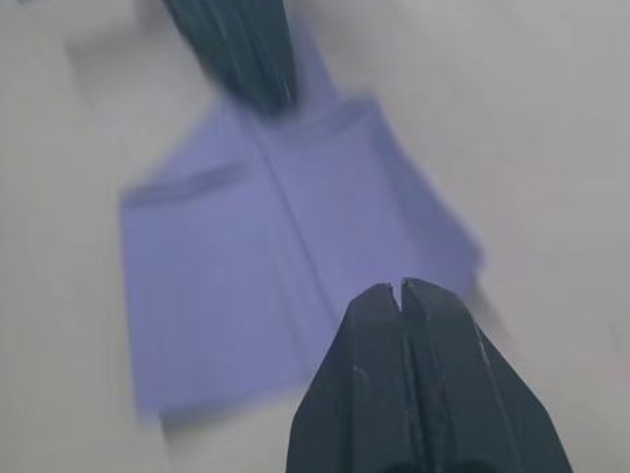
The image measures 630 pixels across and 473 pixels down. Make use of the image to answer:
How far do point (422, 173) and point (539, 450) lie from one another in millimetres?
102

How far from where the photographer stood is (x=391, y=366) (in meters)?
0.069

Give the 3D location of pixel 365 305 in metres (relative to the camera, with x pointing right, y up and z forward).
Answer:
(0.008, -0.011, 0.082)

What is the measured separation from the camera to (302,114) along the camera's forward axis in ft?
0.559

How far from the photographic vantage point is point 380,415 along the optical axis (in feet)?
0.207

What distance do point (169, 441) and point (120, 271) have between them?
0.155 feet

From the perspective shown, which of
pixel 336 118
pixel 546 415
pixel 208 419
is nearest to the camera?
pixel 546 415

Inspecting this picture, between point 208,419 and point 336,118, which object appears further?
point 336,118

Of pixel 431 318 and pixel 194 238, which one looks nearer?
pixel 431 318

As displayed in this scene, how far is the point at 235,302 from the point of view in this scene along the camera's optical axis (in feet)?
0.453

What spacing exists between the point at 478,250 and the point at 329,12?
0.360 feet

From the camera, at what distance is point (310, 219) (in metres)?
0.150

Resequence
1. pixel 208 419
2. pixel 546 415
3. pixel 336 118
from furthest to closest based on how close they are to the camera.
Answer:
pixel 336 118 → pixel 208 419 → pixel 546 415

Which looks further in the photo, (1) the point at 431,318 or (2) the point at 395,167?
(2) the point at 395,167

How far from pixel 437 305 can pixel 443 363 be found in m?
0.012

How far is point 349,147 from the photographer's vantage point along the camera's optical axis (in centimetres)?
16.2

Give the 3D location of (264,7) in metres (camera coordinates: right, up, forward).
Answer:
(-0.015, 0.070, 0.165)

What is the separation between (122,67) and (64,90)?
20 mm

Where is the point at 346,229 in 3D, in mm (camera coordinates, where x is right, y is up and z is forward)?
(9, 2, 148)

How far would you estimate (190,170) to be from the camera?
6.31 inches

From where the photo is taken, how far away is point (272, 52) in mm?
163

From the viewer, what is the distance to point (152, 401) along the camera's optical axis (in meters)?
0.125

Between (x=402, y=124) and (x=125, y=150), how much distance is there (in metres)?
0.083
